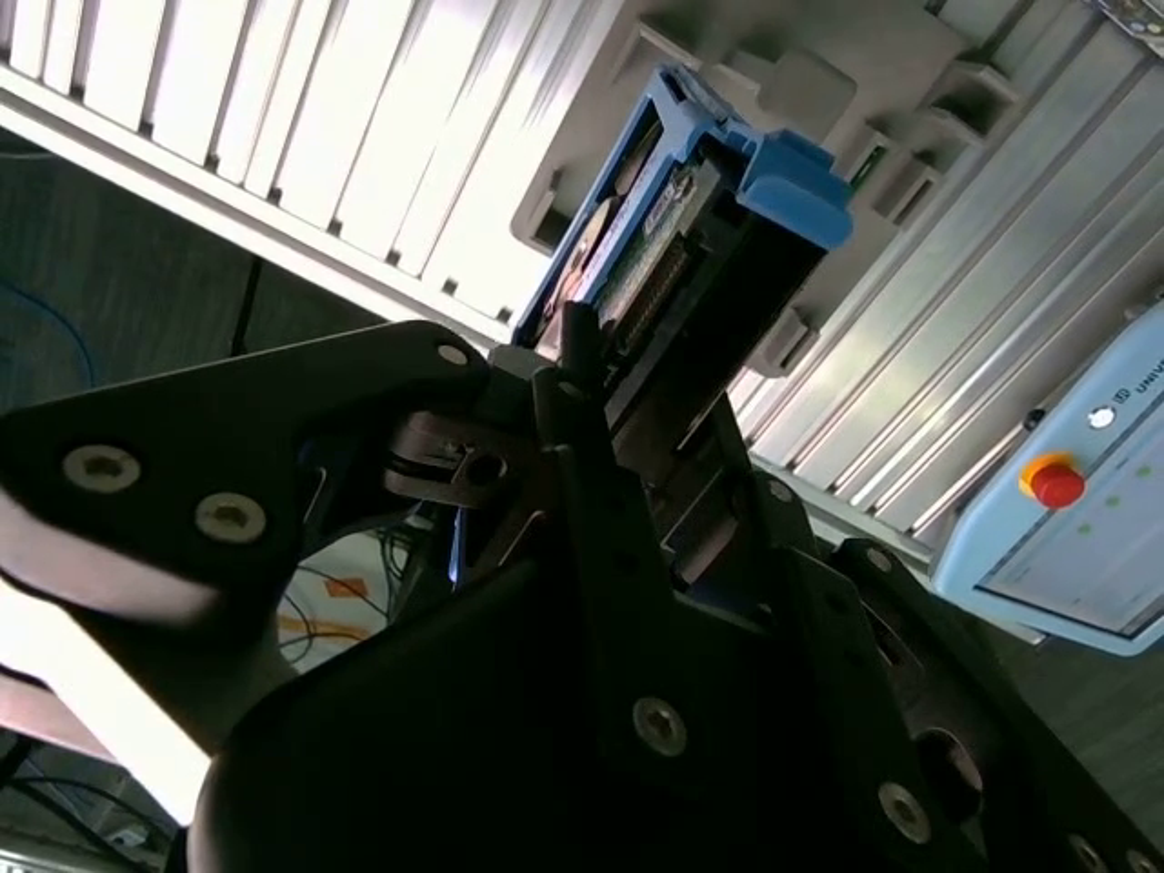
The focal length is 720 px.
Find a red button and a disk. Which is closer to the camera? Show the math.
Red button: pixel (1073, 493), depth ≈ 46.7 cm
Disk: pixel (710, 239), depth ≈ 12.6 cm
Depths: 12.6 < 46.7
Closer to the camera: disk
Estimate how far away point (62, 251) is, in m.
1.301
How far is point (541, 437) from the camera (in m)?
0.105
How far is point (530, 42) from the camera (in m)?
0.393
